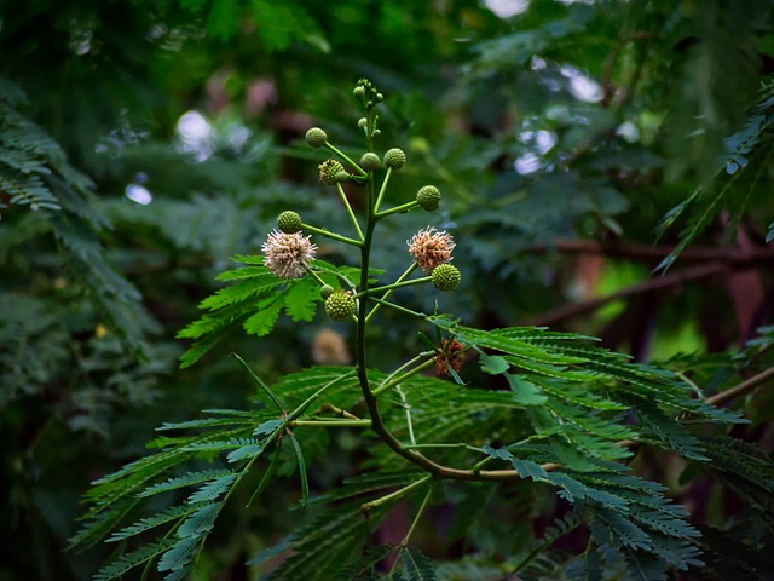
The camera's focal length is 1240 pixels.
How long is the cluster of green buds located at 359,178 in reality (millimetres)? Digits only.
94
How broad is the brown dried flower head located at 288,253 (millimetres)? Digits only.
21
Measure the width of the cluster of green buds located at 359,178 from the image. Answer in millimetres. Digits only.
66
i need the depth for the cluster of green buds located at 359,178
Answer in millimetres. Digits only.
472
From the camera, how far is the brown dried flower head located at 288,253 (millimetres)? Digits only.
498
